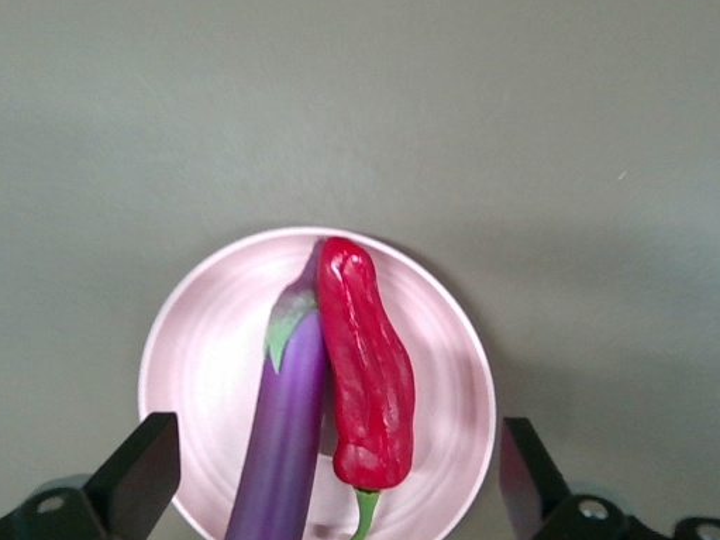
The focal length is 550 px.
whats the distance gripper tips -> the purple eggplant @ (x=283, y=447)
It's 12.3cm.
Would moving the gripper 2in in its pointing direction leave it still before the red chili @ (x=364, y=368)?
Yes
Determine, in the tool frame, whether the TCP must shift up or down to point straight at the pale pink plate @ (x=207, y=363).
The gripper should go down.
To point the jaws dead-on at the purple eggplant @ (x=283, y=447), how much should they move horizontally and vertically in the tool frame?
You'd move 3.6cm to the left and 5.1cm down.
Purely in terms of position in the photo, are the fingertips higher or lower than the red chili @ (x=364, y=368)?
In the photo, the fingertips appear lower than the red chili @ (x=364, y=368).
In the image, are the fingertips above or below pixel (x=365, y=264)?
The fingertips appear below pixel (x=365, y=264) in the image.
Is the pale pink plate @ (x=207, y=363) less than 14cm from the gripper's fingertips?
No
